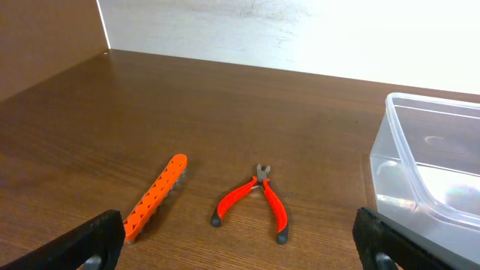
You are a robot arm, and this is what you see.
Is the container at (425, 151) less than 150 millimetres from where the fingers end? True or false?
False
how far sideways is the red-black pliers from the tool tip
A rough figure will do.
It's 23 millimetres to the right.
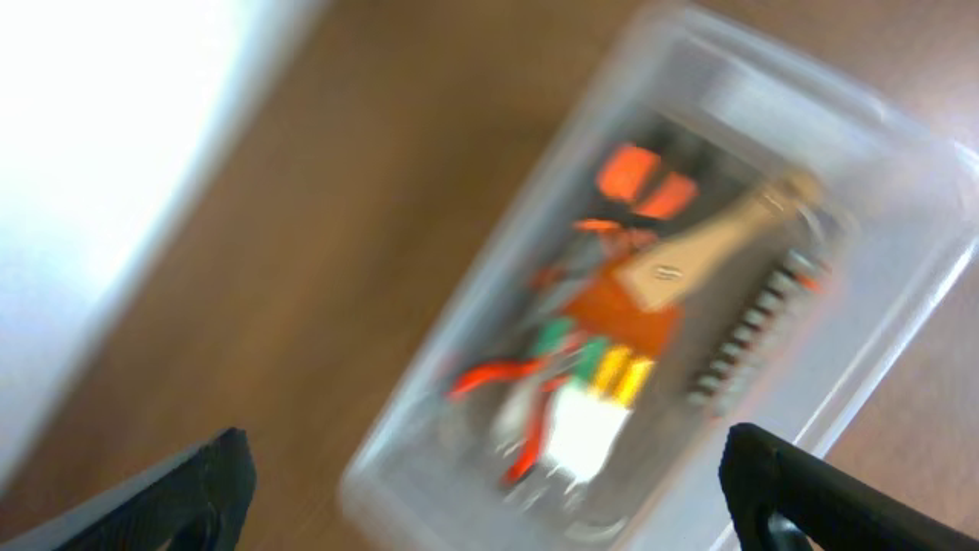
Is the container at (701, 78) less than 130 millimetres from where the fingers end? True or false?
False
